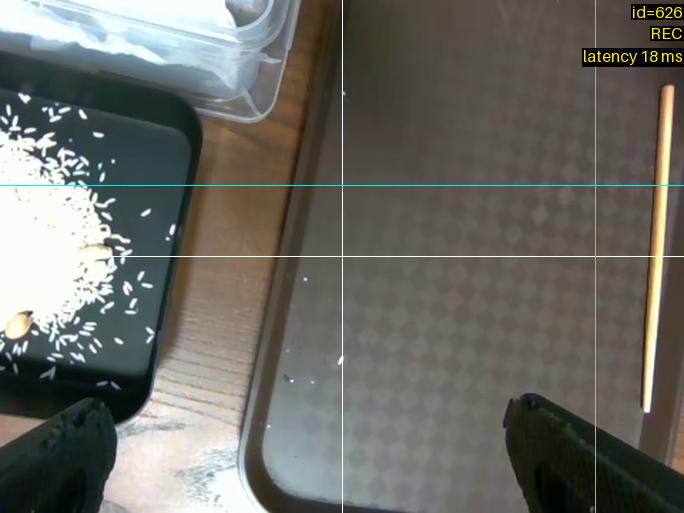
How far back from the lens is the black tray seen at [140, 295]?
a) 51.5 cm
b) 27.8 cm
b
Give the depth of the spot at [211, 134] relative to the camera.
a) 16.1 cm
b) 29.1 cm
b
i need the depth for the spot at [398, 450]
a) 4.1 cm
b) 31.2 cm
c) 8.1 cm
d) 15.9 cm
b
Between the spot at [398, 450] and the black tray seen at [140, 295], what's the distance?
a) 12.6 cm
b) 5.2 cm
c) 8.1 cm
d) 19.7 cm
d
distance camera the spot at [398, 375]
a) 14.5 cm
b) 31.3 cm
b
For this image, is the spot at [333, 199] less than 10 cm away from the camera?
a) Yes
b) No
b
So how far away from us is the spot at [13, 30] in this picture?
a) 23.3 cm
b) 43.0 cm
a
